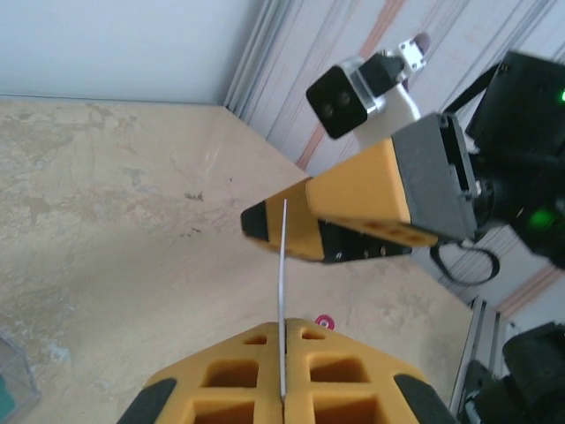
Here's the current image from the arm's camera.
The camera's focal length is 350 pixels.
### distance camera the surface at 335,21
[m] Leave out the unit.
0.733

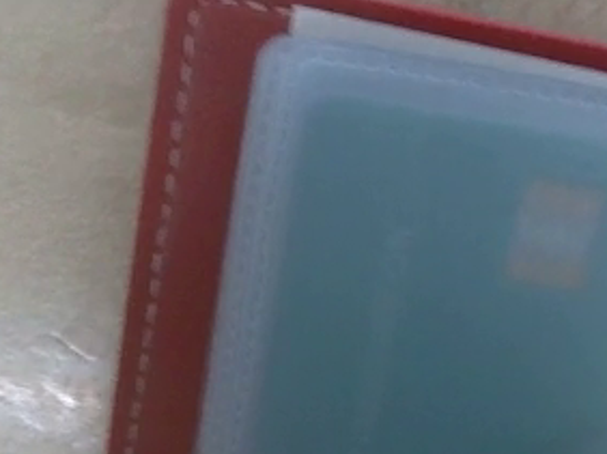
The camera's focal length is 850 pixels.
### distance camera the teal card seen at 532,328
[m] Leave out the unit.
0.089

